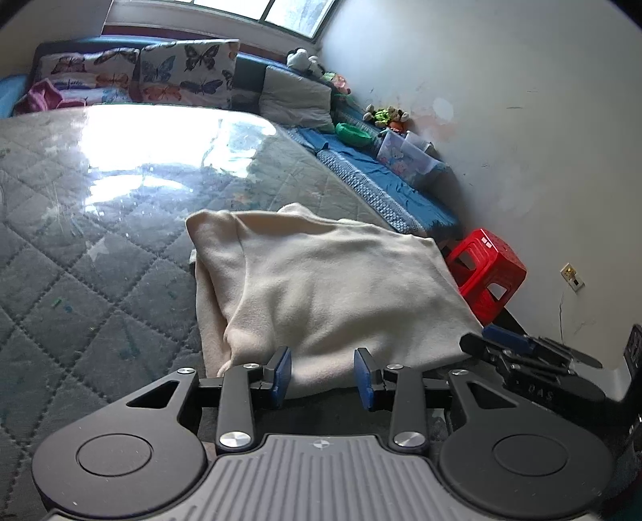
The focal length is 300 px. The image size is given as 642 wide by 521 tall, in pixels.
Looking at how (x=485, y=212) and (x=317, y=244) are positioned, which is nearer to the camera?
(x=317, y=244)

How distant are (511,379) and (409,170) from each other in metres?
1.838

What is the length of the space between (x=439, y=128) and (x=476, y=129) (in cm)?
27.9

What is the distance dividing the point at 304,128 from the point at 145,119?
1635 mm

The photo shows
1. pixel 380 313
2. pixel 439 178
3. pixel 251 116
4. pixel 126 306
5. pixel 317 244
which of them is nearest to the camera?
pixel 126 306

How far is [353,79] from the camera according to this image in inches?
85.00

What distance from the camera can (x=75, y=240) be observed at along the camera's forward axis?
0.555 feet

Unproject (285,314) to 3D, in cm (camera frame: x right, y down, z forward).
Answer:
(-2.2, 1.9, 18.1)

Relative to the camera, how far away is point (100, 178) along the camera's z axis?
23.0 centimetres

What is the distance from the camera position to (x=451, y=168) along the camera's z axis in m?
1.804

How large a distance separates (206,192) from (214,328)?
7.02 inches

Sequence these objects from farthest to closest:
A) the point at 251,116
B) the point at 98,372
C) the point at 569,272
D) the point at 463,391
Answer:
the point at 569,272 > the point at 251,116 > the point at 98,372 > the point at 463,391

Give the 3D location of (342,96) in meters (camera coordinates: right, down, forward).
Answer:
(0.167, -1.500, 2.062)

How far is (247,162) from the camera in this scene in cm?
38.2

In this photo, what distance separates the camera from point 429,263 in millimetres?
308

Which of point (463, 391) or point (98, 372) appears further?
point (98, 372)

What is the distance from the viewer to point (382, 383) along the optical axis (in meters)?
0.108

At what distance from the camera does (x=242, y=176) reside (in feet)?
1.136

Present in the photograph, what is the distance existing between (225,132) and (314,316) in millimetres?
389

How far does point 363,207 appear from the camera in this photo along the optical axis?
0.423m

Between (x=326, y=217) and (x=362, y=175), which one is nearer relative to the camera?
(x=326, y=217)

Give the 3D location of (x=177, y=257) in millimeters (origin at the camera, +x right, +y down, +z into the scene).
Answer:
(-109, -19, 208)

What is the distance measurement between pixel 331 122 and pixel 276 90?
461 millimetres
